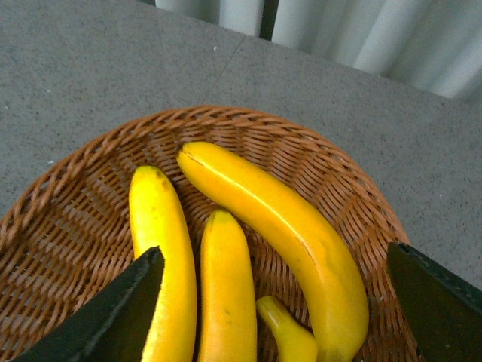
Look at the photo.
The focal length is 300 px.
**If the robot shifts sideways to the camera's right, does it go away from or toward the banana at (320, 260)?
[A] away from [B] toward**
B

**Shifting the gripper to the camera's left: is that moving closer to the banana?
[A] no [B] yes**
A

